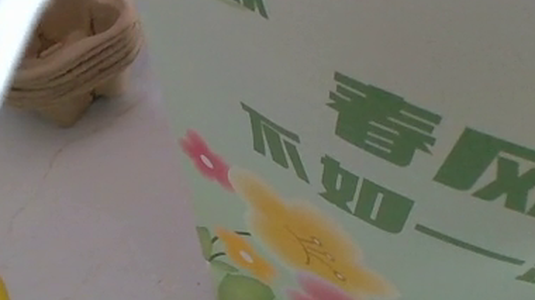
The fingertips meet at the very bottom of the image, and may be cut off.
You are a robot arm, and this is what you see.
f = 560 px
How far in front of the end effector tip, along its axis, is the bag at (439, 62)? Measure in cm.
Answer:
About 2.5 centimetres.
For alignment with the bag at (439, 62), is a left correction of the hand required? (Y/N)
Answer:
N.
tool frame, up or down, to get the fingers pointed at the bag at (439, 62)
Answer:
Up.
